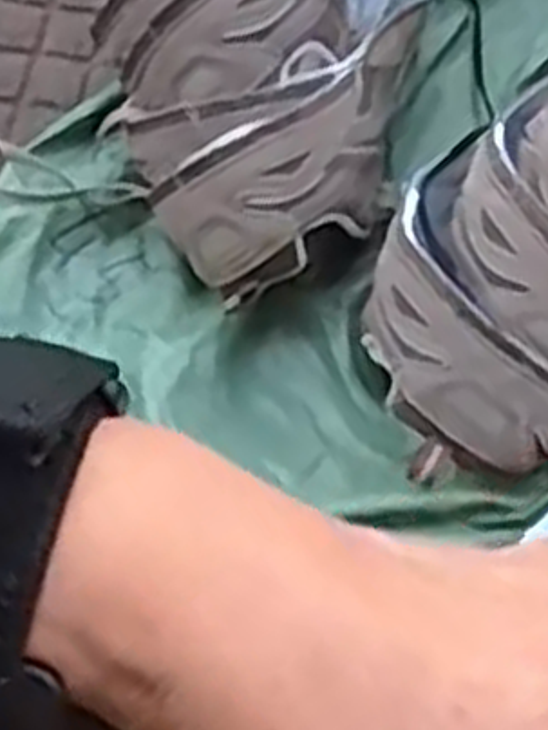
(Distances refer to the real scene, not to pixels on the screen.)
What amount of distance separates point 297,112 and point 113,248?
18.6 cm

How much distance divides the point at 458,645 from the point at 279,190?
0.568 m

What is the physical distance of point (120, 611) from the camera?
0.628 ft

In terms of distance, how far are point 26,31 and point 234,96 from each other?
263 mm

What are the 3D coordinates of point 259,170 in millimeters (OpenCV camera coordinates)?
(-8, -109, 756)

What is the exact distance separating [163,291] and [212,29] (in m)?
0.175

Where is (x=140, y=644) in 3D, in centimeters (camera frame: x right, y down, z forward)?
(-1.9, 4.0, 19.2)

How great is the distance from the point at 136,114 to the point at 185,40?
6.3 centimetres

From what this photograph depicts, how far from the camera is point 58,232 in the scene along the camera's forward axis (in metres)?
0.871

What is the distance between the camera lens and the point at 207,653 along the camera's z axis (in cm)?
19.3

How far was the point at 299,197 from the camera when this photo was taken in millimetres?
759

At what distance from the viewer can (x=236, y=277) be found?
786 mm

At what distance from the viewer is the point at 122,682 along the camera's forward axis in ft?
0.636

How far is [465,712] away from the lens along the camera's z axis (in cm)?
20.1

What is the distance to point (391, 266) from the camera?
0.732 meters

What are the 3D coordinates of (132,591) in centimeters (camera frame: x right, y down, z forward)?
(-2.0, 3.2, 19.2)

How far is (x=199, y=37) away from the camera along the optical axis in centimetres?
77.0
